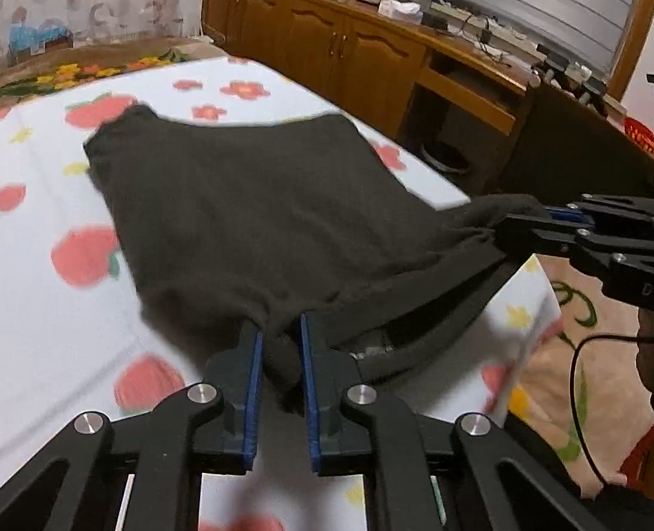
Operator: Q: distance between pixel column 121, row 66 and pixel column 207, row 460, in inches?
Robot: 50.0 in
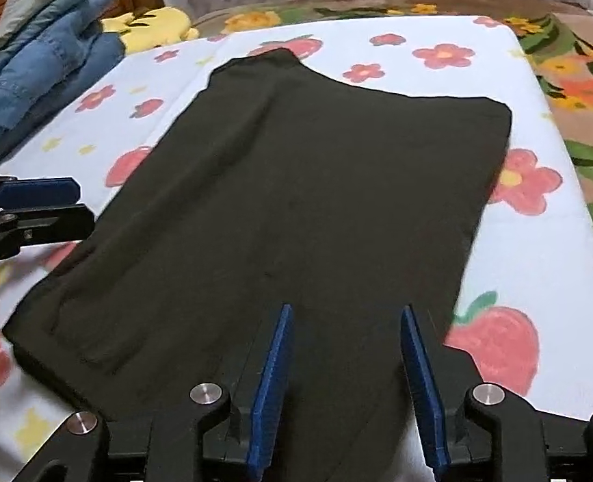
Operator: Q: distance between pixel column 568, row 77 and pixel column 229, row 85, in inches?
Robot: 30.7 in
